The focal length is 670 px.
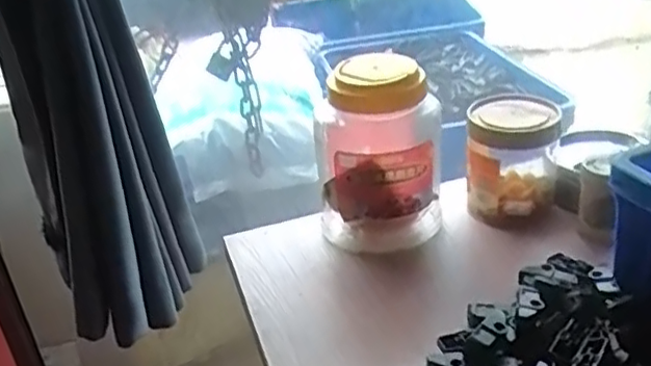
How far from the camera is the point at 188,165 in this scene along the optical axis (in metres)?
1.221

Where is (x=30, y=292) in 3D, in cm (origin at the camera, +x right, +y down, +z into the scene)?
(-47.1, 17.5, 107.3)

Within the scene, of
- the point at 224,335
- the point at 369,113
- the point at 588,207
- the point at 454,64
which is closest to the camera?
the point at 369,113

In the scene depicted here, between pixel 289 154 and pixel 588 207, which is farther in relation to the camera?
pixel 289 154

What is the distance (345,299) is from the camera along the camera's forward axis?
0.588 metres

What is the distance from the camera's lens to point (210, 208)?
1.174m

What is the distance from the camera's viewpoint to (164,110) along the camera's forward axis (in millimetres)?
1179

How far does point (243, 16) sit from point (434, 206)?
1.729 feet

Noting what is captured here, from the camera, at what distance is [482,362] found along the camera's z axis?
0.475m

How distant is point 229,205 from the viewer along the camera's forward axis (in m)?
1.190

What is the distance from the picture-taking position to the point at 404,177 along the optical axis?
1.966 ft

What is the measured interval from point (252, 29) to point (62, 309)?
544 millimetres

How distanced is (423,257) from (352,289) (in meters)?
0.076

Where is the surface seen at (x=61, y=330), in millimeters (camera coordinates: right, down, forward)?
(-435, 243, 1106)

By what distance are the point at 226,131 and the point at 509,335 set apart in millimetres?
772

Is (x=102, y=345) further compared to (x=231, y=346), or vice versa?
(x=231, y=346)

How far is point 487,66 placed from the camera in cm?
157.8

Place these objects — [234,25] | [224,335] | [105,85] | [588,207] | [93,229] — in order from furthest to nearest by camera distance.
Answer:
[224,335] > [234,25] > [93,229] > [105,85] > [588,207]

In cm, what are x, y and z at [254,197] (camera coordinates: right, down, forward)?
(-12.7, 2.5, 119.7)

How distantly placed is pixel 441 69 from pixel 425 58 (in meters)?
0.070

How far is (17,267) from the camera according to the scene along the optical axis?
41.57 inches

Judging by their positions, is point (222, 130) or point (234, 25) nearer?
point (234, 25)

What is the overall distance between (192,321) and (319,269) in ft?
2.893
